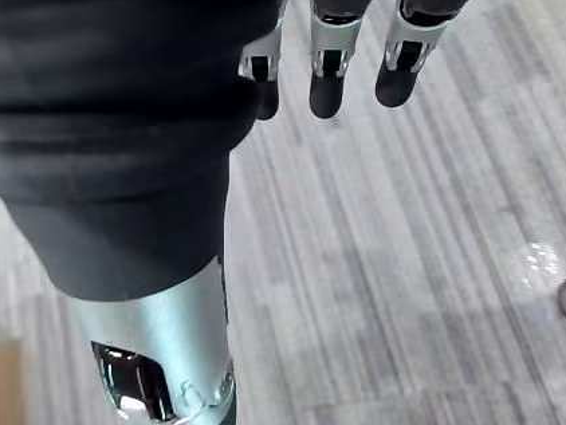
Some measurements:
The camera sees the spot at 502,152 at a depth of 58.7 cm.
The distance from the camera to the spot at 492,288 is 56.7 cm.
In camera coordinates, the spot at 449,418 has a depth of 57.0 cm.
